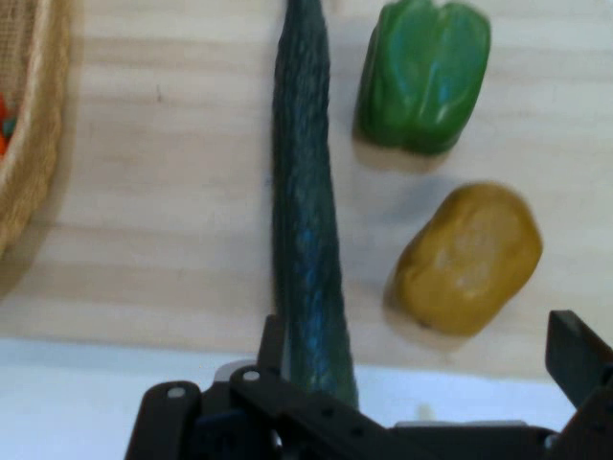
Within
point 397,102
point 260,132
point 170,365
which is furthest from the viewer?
point 260,132

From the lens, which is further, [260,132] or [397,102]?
[260,132]

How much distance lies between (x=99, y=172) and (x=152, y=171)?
36 mm

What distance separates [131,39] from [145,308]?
0.627ft

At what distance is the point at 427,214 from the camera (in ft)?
1.167

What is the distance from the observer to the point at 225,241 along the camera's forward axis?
0.363 metres

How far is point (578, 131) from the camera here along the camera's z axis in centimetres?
36.4

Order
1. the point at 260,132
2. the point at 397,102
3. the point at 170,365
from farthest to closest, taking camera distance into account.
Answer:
1. the point at 260,132
2. the point at 170,365
3. the point at 397,102

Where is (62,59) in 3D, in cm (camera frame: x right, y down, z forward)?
(-15.6, -10.8, 37.2)

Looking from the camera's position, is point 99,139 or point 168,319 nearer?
point 168,319

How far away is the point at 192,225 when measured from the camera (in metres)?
0.367

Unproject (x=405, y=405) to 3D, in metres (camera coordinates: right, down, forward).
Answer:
(0.055, 0.099, 0.326)

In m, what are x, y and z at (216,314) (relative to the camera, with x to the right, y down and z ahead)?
(-0.055, 0.052, 0.351)

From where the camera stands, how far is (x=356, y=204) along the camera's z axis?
36.1 centimetres

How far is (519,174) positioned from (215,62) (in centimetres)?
21.4

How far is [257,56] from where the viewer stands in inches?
15.65

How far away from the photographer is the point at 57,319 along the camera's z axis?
359mm

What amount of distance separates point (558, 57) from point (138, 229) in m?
0.293

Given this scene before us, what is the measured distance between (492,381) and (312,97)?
193mm

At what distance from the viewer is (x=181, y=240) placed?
1.198 ft

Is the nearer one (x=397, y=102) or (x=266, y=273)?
(x=397, y=102)

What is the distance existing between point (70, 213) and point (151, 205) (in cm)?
5.3

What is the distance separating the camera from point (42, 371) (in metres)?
0.354
